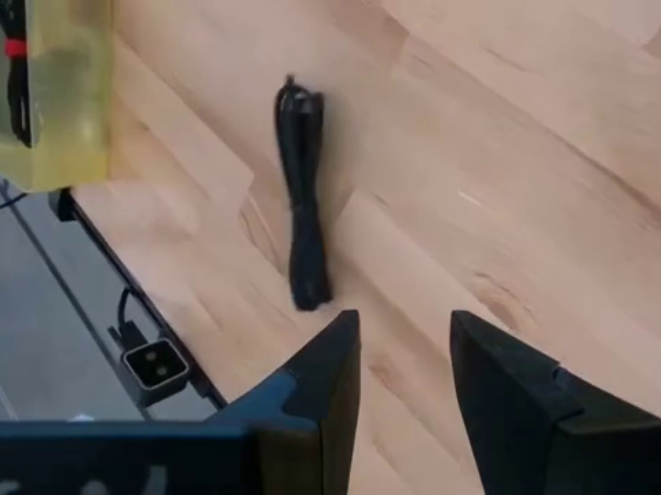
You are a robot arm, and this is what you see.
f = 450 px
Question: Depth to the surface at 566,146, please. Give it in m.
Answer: Approximately 0.204 m.

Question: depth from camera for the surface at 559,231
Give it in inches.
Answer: 8.3 in, roughly.

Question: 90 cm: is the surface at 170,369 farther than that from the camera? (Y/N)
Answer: N

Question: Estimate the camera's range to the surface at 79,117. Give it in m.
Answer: 0.428 m from the camera.

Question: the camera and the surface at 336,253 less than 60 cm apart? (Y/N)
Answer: Y

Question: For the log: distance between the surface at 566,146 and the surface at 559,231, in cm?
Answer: I'd say 4.1 cm.

